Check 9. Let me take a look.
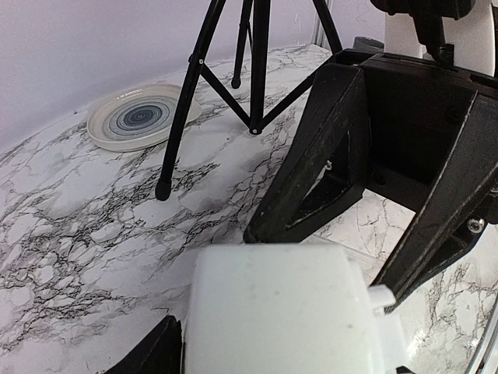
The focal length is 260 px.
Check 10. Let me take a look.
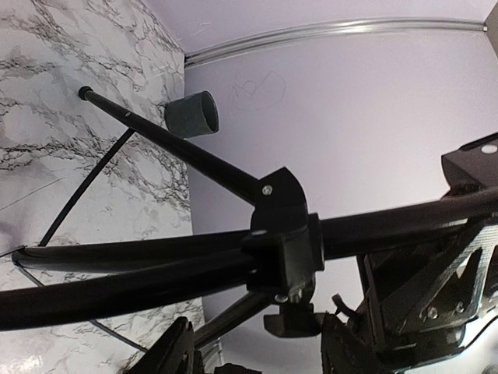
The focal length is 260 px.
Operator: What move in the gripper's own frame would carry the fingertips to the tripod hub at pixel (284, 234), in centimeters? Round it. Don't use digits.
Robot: Right: one centimetre / up: four centimetres / forward: one centimetre.
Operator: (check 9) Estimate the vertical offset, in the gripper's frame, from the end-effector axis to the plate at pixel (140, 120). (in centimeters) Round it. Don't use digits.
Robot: Up: three centimetres.
